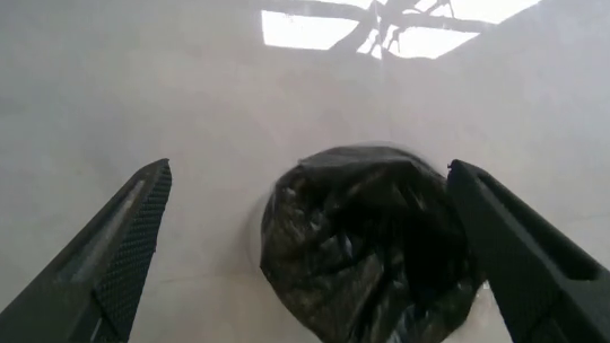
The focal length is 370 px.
Let me check the distance from the point at (203, 278) to the point at (245, 43). (Unit: m) Answer: Around 0.393 m, point to point.
Work out how far the point at (234, 6) is from the point at (58, 178). (Unit: m) Answer: ~0.390 m
Depth of the point at (179, 23) from the viewer in m? Answer: Roughly 0.583 m.
